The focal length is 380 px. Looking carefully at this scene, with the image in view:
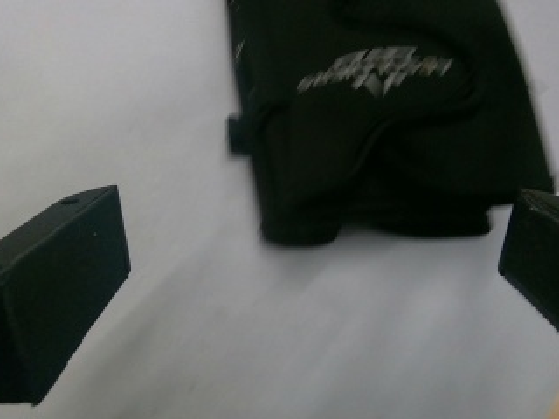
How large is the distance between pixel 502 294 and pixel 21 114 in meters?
0.20

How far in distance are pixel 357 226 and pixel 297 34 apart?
74mm

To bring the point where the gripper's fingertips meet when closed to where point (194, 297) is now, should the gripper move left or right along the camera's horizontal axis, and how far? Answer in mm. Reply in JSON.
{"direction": "left", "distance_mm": 41}

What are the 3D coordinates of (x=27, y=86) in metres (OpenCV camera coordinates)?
(-0.102, -0.050, 0.154)

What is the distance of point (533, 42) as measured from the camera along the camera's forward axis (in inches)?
7.88

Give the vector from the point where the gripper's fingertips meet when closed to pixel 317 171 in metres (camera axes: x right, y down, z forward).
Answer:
(-0.001, -0.014, 0.010)

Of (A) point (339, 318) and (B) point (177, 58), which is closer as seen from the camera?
(A) point (339, 318)

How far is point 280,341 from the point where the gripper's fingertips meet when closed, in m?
0.04

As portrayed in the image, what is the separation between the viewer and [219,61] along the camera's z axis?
0.559 ft

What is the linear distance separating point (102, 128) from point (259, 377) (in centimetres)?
11.0

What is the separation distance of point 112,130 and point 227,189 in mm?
52

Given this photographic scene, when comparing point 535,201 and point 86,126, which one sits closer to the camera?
point 535,201

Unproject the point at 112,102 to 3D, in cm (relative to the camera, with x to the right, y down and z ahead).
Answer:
(-6.8, -4.4, 15.6)

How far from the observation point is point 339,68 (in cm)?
12.8

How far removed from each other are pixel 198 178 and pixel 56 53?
0.09m

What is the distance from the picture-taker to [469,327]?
132mm

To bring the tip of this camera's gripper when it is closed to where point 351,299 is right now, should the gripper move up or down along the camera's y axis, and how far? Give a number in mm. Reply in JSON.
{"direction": "down", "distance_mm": 29}

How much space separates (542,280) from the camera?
7.0cm

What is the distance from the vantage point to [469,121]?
12.4 centimetres

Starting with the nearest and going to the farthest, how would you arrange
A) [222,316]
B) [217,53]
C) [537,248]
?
[537,248], [222,316], [217,53]

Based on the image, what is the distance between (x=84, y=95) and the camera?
0.16 metres

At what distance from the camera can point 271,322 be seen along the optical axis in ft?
0.41

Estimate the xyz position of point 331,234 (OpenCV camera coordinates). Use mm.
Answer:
(19, 9, 141)

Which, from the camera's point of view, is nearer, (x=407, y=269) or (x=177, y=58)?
(x=407, y=269)

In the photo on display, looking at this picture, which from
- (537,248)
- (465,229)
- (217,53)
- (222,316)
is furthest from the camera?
(217,53)

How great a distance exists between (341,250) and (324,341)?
0.108 ft

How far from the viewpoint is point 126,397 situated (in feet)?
0.37
